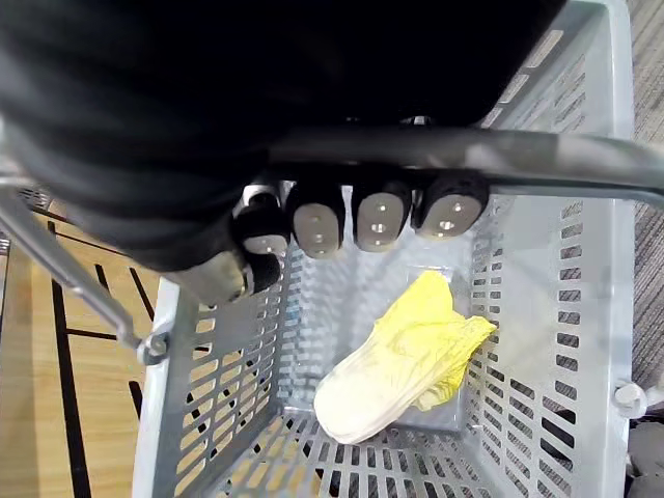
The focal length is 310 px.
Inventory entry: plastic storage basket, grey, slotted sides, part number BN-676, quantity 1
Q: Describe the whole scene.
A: A black robotic hand with grey fingertips reaches over a grey plastic basket with slotted sides. A leafy vegetable with a white base and yellow leaves lies inside the basket. A light wooden surface with dark lines shows on the left, and a grey textured floor shows on the right.
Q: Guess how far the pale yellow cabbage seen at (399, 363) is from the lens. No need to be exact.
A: The estimated depth of the pale yellow cabbage seen at (399, 363) from the camera is 12 inches.
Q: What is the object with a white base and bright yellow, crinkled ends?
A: It looks like a leafy cabbage, such as a napa cabbage.
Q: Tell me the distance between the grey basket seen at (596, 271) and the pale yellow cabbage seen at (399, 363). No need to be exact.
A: Going straight from the grey basket seen at (596, 271) to the pale yellow cabbage seen at (399, 363) covers 7 inches.
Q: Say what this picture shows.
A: A black robotic hand is held above a grey slotted basket with a single pale, yellow-leaved vegetable in it.
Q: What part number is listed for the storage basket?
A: BN-676
